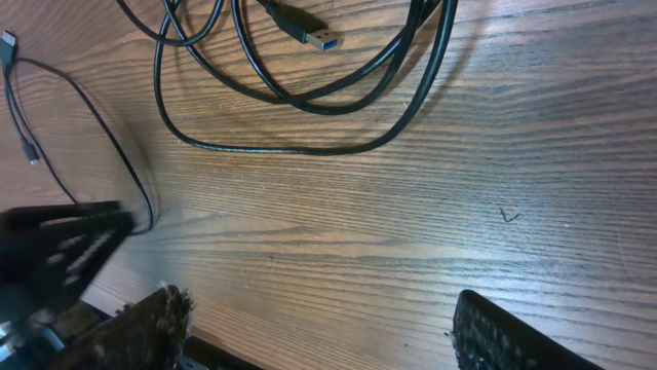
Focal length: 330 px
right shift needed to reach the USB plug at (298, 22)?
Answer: No.
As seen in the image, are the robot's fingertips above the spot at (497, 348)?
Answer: Yes.
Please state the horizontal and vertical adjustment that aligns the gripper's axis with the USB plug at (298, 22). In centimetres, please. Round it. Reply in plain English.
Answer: In the gripper frame, pointing the fingers straight at the USB plug at (298, 22) calls for a shift of 2 cm to the left and 8 cm up.
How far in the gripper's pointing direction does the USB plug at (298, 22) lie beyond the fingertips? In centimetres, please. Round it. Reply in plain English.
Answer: In the pointing direction, the distance still to close between the jaws and the USB plug at (298, 22) is 13 cm.
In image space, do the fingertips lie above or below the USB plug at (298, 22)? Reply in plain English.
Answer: The fingertips appear below the USB plug at (298, 22) in the frame.
